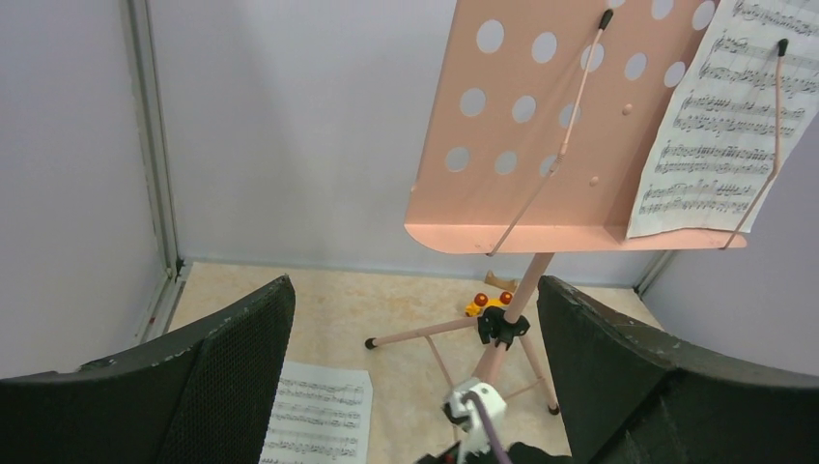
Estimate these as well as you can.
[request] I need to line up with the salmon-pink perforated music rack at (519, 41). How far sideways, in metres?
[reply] right 0.067 m
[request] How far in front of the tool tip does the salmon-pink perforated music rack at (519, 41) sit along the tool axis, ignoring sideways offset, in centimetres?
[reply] 19.0 cm
